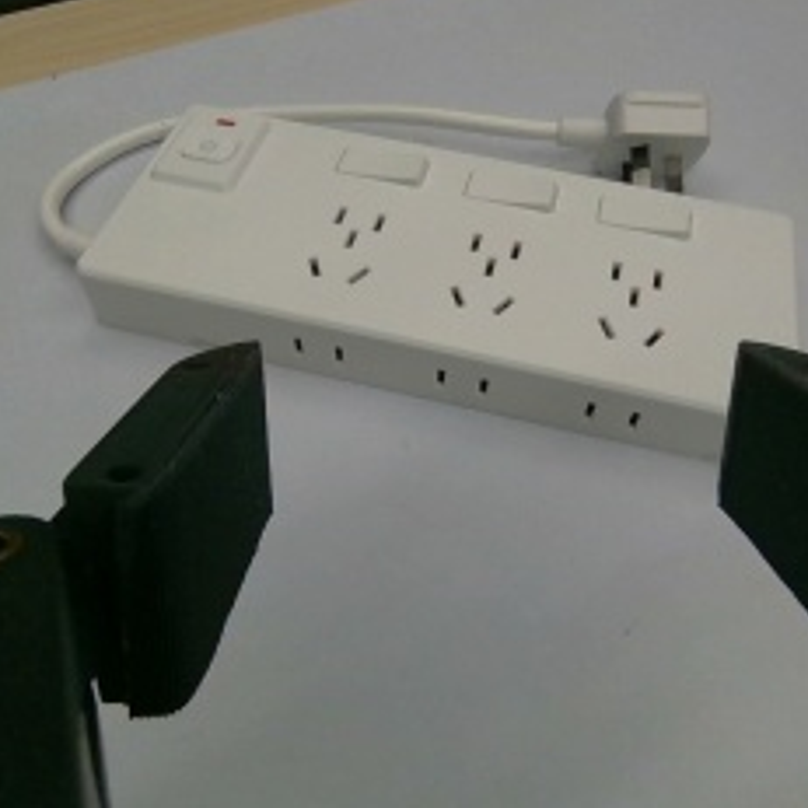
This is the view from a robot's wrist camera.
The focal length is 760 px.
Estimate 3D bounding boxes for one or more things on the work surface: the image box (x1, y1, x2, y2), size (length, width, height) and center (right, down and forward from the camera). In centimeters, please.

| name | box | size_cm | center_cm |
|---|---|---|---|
| white power strip | [77, 108, 798, 455] | [20.8, 8.5, 2.7] | [1.3, -4.2, 24.3] |

